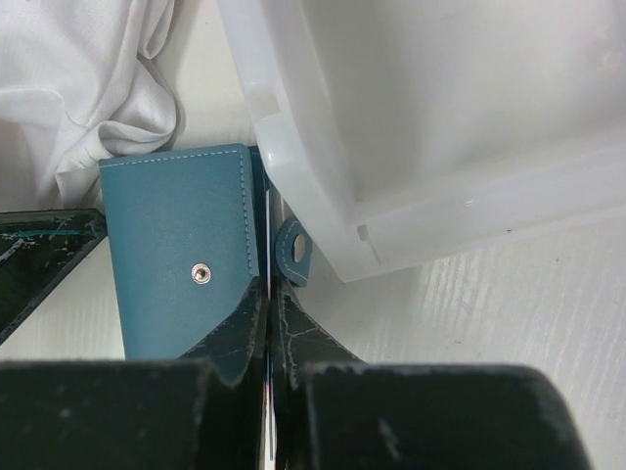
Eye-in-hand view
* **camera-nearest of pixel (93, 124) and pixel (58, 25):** Pixel (58, 25)
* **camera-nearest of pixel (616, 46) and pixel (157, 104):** Pixel (616, 46)
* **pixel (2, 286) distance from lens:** 0.164 m
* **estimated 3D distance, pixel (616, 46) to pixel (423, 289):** 0.107 m
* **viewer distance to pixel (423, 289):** 0.177 m
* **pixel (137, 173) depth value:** 0.175 m
